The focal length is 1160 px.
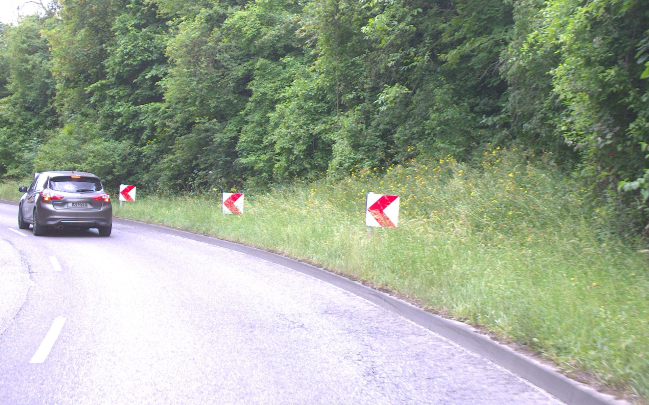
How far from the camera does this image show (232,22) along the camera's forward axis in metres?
35.9

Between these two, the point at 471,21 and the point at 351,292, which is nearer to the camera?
the point at 351,292

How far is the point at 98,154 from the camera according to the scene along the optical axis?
42.1 m

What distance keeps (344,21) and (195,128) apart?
43.1 feet

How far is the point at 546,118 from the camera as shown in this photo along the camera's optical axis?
18.4 meters

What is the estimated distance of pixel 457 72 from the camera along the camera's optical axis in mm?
23630

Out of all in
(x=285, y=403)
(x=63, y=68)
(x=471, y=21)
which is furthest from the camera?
(x=63, y=68)

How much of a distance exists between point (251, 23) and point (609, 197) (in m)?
17.7

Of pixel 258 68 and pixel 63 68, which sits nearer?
pixel 258 68

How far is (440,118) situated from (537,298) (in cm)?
1385

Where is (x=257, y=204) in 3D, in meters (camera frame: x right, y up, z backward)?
(-1.59, -0.15, -28.27)

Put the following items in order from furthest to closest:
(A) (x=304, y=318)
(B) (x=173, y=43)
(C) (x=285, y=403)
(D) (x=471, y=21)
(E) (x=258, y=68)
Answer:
(B) (x=173, y=43) → (E) (x=258, y=68) → (D) (x=471, y=21) → (A) (x=304, y=318) → (C) (x=285, y=403)

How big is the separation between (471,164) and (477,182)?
3703mm

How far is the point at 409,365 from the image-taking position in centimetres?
968

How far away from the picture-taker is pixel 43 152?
52.3 metres

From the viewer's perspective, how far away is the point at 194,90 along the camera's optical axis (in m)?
35.0

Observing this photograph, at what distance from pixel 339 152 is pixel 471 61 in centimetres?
581

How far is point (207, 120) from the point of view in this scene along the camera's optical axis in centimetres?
3324

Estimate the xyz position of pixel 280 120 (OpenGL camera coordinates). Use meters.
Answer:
(-1.12, 2.07, -31.13)

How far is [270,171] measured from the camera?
109ft

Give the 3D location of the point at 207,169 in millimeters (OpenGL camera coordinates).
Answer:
(-3568, 887, -36076)

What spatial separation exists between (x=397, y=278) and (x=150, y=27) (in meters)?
29.6

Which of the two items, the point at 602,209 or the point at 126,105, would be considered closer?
the point at 602,209
